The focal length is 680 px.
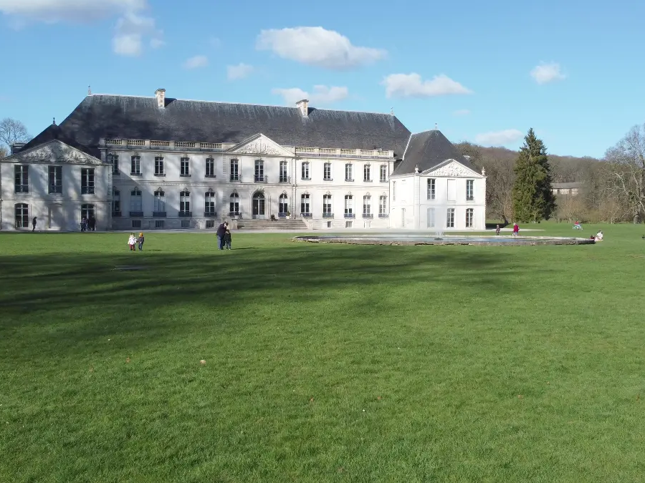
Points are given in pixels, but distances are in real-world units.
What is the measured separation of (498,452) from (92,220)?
45.7 meters

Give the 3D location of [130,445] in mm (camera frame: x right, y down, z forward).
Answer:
(-1535, 1636, 5432)

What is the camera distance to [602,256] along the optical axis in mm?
23927

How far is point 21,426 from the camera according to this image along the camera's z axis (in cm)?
580

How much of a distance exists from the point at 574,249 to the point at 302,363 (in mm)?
22668

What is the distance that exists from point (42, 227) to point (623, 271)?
4204cm

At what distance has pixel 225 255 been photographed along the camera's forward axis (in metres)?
23.5

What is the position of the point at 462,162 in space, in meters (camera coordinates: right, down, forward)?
(11.81, -6.71, 56.78)

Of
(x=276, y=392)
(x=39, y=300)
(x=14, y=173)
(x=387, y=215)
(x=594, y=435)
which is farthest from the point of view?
(x=387, y=215)

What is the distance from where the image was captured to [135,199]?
53.2 meters

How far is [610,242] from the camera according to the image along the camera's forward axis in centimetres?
3424

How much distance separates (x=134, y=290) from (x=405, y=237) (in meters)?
22.6

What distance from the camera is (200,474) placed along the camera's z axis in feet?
16.2

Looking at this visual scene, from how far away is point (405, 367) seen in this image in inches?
306

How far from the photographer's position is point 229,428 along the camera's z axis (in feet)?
19.1

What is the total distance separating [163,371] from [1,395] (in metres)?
1.64

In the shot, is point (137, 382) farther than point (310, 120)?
No

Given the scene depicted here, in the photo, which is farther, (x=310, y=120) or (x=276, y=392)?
(x=310, y=120)

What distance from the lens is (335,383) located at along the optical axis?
7.14 meters

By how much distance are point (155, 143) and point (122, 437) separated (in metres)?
49.8

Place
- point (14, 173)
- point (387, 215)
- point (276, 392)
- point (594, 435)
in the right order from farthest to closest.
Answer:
1. point (387, 215)
2. point (14, 173)
3. point (276, 392)
4. point (594, 435)

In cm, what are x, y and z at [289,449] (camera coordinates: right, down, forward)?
(-26, 166, 541)
